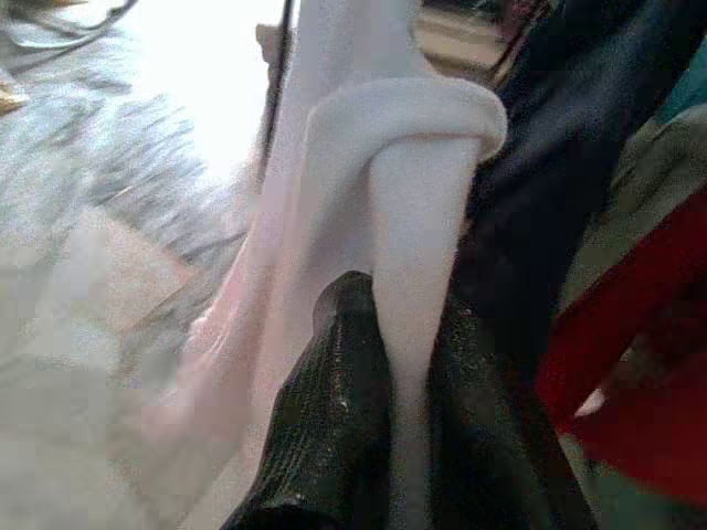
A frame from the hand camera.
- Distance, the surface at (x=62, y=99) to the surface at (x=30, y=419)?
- 86.5cm
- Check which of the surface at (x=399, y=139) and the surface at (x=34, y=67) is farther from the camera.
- the surface at (x=34, y=67)
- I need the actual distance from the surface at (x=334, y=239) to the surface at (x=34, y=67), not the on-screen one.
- 151.5cm
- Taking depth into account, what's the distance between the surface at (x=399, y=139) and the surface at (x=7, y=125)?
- 131.3cm
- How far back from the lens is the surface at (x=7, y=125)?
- 105.0cm
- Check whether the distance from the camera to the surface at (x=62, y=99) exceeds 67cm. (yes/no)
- yes
